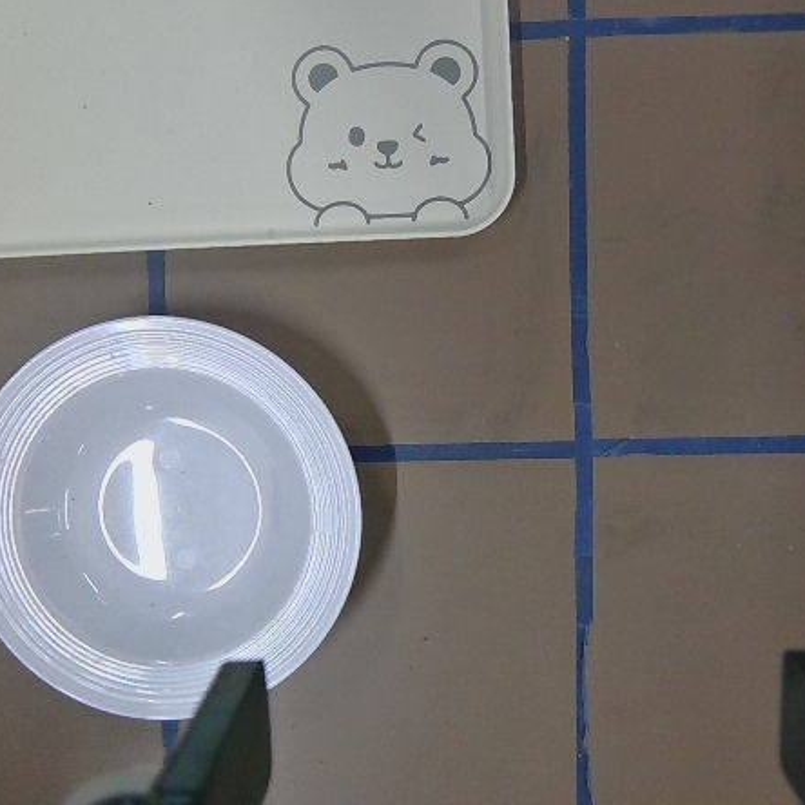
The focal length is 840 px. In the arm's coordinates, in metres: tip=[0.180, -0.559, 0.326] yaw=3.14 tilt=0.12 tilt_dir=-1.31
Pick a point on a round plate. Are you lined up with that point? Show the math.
Round plate: pixel (160, 501)
Where the gripper would land: (498, 482)
Gap right in the image ≈ -0.194 m
Gap up in the image ≈ -0.008 m
Image right, in the arm's axes = (cos(yaw), sin(yaw)) = (cos(3.14), sin(3.14)) = (-1.000, 0.002)
Image up, in the arm's axes = (-sin(yaw), cos(yaw)) = (-0.002, -1.000)
Move = gap right × image right + gap up × image up = -0.194 × (-1.000, 0.002) + (-0.008) × (-0.002, -1.000) = (0.194, 0.008) m
New position = tip + move = (0.180, -0.559) + (0.194, 0.008) = (0.374, -0.551) m
Distance to move = √(0.194² + 0.008²) = 0.194 m
Lined up (within 0.02 m)? 0.194 ≥ 0.02, so no
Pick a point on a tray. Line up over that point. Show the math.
Tray: pixel (87, 93)
Where the gripper would land: (498, 482)
Gap right in the image ≈ -0.229 m
Gap up in the image ≈ 0.225 m
Image right, in the arm's axes = (cos(yaw), sin(yaw)) = (cos(3.14), sin(3.14)) = (-1.000, 0.002)
Image up, in the arm's axes = (-sin(yaw), cos(yaw)) = (-0.002, -1.000)
Move = gap right × image right + gap up × image up = -0.229 × (-1.000, 0.002) + 0.225 × (-0.002, -1.000) = (0.229, -0.225) m
New position = tip + move = (0.180, -0.559) + (0.229, -0.225) = (0.409, -0.784) m
Distance to move = √(0.229² + (-0.225)²) = 0.321 m
Lined up before moving (within 0.02 m)? 0.321 ≥ 0.02, so no
